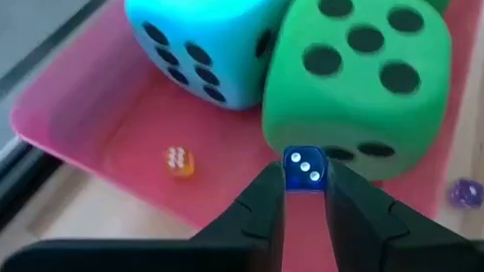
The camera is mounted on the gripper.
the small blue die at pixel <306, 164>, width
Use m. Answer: 0.013 m
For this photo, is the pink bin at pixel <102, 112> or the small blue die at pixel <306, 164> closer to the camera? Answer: the small blue die
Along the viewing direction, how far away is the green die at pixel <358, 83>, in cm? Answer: 13.0 cm
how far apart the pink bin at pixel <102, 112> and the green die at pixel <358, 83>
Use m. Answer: 0.162 m
